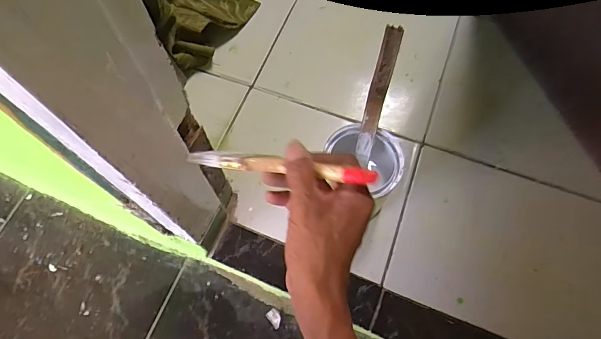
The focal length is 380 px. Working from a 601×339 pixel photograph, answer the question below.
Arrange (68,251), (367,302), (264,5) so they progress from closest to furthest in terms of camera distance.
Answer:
(367,302), (68,251), (264,5)

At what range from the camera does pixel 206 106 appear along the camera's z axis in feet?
2.169

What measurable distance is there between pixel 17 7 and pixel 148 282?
0.481 meters

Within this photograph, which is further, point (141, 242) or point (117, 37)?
point (141, 242)

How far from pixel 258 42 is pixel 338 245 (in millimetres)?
542

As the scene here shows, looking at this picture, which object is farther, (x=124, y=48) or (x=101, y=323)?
(x=101, y=323)

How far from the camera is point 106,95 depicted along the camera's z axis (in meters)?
0.244

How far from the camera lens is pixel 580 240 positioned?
0.591m

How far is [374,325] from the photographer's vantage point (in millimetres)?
532

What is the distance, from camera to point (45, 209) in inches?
24.60

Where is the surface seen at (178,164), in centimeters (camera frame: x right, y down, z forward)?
(-11.6, -0.5, 36.8)

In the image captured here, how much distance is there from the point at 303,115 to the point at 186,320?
369 millimetres

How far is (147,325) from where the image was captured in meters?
0.553

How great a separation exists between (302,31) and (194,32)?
0.202 meters

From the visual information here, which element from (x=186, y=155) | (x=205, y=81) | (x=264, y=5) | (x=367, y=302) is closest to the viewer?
(x=186, y=155)

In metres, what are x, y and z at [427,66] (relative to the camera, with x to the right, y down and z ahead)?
(0.237, -0.193, 0.722)

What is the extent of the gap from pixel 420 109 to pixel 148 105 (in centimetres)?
50.5

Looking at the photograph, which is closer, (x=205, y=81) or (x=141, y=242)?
(x=141, y=242)

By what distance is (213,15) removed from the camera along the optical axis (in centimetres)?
74.5

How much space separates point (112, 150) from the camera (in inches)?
10.63

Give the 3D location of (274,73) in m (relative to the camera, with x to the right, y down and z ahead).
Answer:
(-0.047, -0.173, 0.697)

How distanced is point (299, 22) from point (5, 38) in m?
0.629

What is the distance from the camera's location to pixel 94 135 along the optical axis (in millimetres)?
248
